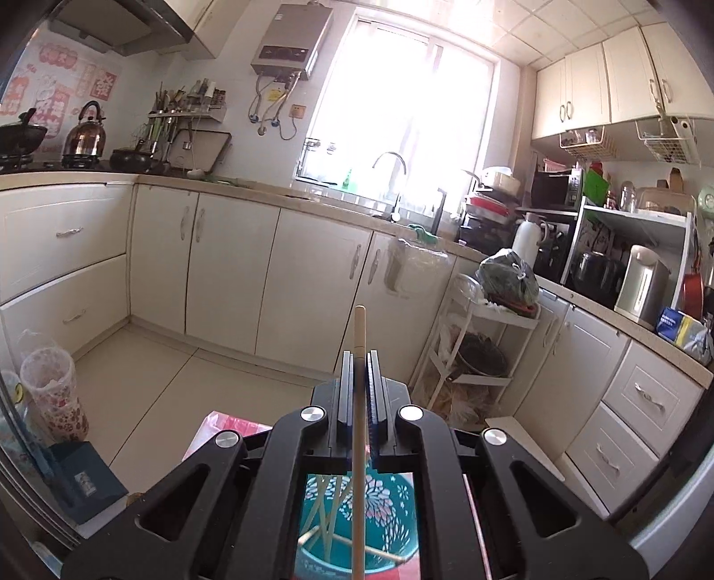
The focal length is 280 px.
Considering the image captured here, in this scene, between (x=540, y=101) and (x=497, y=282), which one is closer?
(x=497, y=282)

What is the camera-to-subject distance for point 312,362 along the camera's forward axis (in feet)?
4.023

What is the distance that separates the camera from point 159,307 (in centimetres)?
109.8

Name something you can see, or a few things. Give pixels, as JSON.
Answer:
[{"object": "long thin pale wooden chopstick", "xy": [358, 402]}]

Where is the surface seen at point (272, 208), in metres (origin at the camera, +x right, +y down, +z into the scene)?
(-0.325, -0.322, 1.012)

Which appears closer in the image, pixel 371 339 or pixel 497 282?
pixel 497 282

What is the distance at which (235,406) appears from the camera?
0.963m

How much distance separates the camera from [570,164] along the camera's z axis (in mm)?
1247

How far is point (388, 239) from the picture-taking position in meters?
1.073

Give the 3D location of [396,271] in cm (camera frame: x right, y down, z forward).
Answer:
(15.6, -7.2, 102.4)

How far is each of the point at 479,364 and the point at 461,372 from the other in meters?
0.135

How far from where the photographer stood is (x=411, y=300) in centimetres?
115.7

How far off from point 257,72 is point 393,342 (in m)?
1.739

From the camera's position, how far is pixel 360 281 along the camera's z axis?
111.8 centimetres

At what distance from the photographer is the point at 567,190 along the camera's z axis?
1.118 metres

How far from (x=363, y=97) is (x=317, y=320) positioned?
4.541ft

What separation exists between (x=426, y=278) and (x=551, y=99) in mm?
1620

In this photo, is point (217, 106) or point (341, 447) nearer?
point (341, 447)
